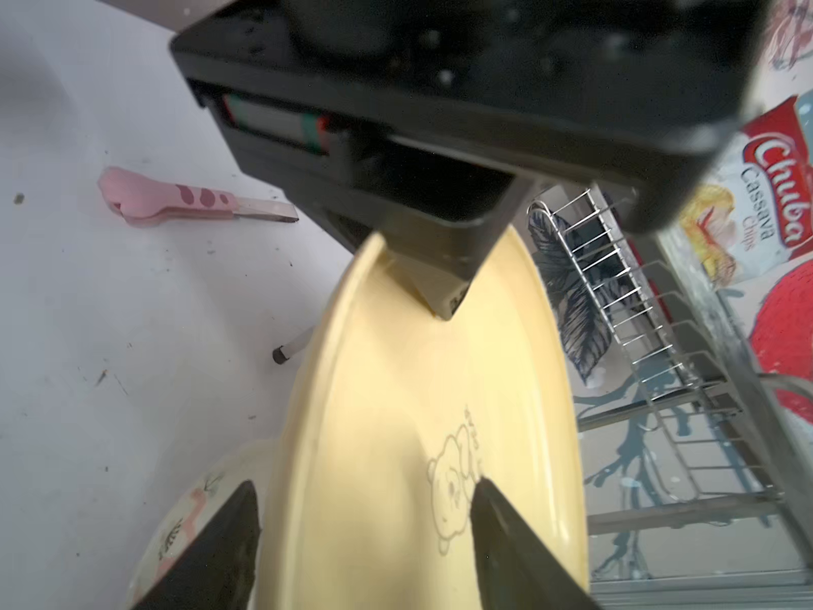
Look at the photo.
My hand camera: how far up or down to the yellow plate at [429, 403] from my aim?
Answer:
Shift 3 millimeters up to line up.
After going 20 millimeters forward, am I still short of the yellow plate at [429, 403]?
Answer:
yes
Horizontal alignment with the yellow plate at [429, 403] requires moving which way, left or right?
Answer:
Confirmed: right.
